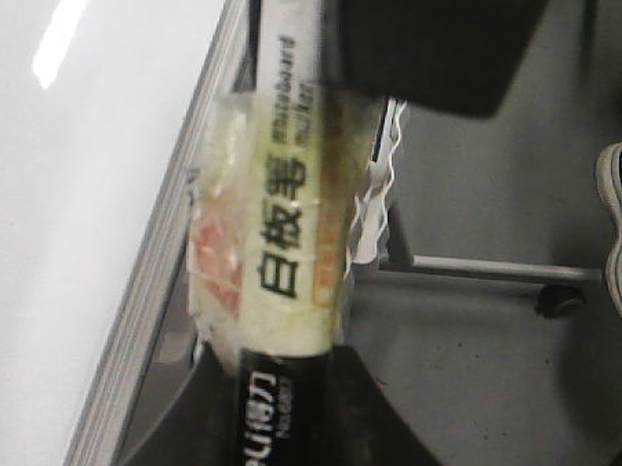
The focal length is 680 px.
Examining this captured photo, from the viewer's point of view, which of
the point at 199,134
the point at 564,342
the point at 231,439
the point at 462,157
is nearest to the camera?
the point at 231,439

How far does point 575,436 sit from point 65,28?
1.019m

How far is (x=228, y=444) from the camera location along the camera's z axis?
87mm

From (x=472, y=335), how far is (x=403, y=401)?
16.3 cm

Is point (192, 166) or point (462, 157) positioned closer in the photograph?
point (192, 166)

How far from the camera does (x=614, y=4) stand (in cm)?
141.0

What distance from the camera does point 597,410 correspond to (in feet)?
3.581

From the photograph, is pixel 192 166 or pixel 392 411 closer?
pixel 392 411

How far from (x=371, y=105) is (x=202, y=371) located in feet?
0.150

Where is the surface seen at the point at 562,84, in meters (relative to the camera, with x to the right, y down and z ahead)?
(0.491, -0.292, 1.354)

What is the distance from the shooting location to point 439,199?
129.4cm

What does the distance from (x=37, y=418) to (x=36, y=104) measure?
4.95 inches

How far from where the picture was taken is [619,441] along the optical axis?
106.4 cm

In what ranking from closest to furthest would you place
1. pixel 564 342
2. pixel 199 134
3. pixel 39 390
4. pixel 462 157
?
pixel 39 390 → pixel 199 134 → pixel 564 342 → pixel 462 157

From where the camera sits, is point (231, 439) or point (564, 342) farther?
point (564, 342)

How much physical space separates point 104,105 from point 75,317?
0.093 m

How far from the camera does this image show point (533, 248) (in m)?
1.217

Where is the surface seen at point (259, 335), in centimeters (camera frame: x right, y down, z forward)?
(-0.7, 1.4, 9.4)

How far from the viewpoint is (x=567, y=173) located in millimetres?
1269

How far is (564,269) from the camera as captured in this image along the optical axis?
3.703ft

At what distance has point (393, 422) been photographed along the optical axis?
9.0 cm

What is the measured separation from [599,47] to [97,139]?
1.312m

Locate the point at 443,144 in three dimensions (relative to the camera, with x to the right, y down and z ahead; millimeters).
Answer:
(260, -176, 1346)
